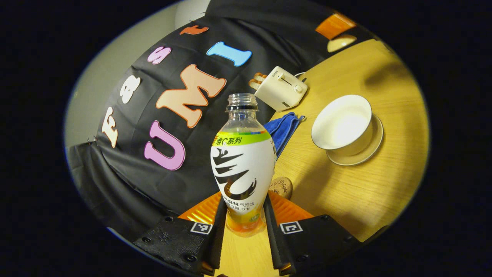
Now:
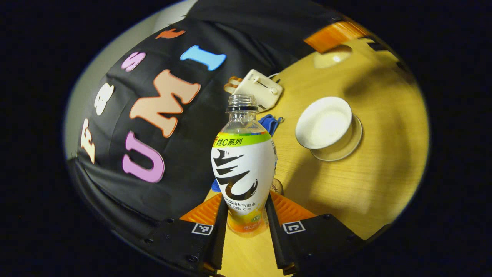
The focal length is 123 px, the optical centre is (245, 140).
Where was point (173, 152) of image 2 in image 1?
[195, 143]
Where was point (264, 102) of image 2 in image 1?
[288, 100]
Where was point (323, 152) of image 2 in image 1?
[338, 154]
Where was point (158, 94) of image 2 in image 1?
[185, 87]
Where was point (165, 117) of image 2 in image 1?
[190, 109]
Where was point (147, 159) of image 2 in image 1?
[169, 147]
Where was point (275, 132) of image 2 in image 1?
[296, 131]
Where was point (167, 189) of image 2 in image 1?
[185, 178]
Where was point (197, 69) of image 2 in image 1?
[223, 64]
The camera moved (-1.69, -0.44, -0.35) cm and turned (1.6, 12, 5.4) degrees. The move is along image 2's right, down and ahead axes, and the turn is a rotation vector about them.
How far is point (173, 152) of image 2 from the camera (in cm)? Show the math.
In image 1: (195, 143)
Lens distortion: too large to triangulate
Depth by eye ≈ 60.2 cm
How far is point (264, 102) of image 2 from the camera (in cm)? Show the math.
In image 1: (288, 100)
Lens distortion: too large to triangulate
Depth by eye ≈ 43.5 cm
